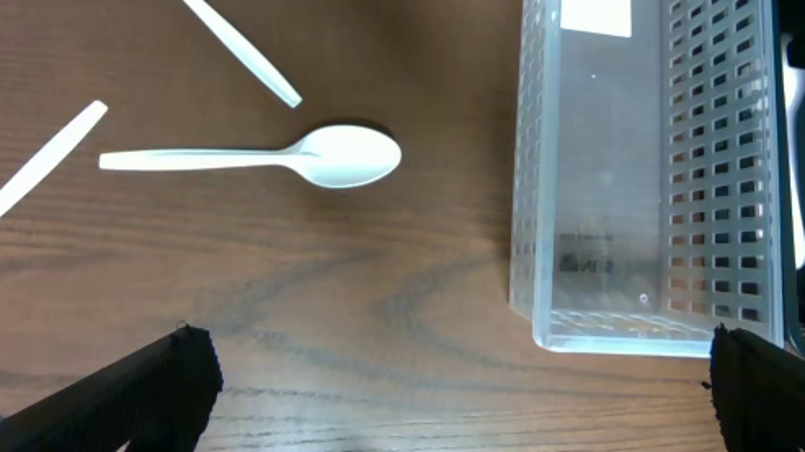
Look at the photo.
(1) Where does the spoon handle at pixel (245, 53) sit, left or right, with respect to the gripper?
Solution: left
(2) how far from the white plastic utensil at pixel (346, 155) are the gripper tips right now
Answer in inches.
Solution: 9.2 in
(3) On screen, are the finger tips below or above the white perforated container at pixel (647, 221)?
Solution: below
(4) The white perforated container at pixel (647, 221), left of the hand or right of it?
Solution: right
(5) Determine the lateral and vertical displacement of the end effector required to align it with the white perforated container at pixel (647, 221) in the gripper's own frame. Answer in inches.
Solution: 5.0 in right and 4.5 in down
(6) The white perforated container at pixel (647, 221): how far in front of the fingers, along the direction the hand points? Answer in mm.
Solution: 231 mm
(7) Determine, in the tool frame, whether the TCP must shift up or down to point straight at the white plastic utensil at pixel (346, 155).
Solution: down
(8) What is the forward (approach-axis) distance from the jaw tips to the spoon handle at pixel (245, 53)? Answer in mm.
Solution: 246 mm
